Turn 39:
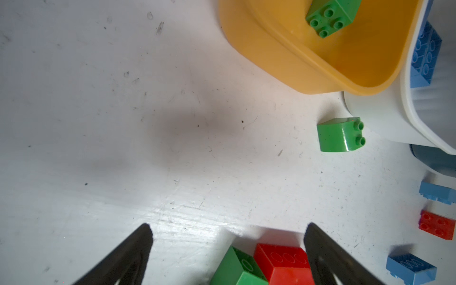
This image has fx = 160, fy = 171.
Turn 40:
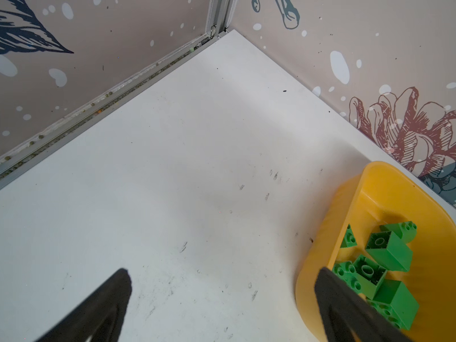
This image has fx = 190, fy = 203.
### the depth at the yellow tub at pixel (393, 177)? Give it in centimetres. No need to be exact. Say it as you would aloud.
Twenty-nine centimetres

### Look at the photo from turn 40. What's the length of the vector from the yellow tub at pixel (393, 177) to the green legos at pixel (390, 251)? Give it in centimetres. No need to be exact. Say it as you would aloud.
Ten centimetres

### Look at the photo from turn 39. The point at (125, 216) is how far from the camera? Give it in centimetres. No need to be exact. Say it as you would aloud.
Thirteen centimetres

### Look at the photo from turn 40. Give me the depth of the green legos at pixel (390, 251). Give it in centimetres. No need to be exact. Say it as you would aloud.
Twenty-seven centimetres

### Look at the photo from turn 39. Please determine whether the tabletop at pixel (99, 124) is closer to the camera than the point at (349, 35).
Yes

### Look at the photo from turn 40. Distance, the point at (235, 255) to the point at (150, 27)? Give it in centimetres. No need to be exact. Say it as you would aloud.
Thirty-six centimetres

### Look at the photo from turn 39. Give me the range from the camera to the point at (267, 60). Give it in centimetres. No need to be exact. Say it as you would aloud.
Fourteen centimetres

